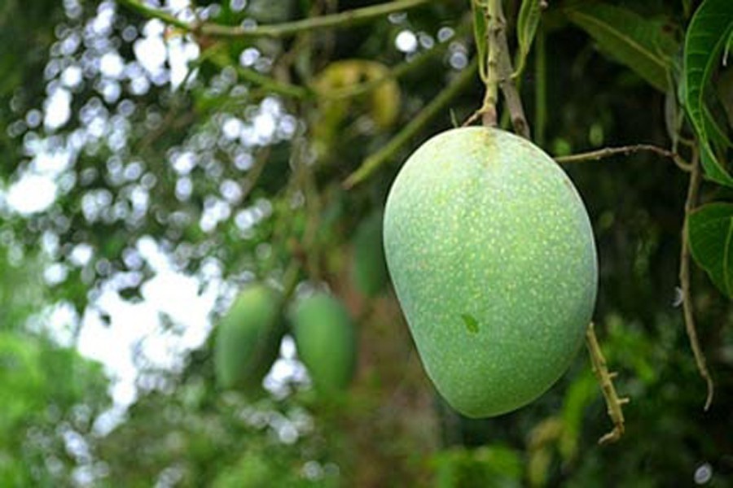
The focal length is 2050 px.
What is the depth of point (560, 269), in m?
0.921
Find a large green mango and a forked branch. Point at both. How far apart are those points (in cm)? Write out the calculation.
Large green mango: pixel (489, 266), depth ≈ 91.4 cm
Forked branch: pixel (607, 387), depth ≈ 96.7 cm
Offset across the image ≈ 8.2 cm
Depth offset = 96.7 - 91.4 = 5.3 cm
Distance = √(offset across the image² + depth offset²) = √(8.2² + 5.3²) = 9.8 cm
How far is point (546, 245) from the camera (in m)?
0.917
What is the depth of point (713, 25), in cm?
99.0
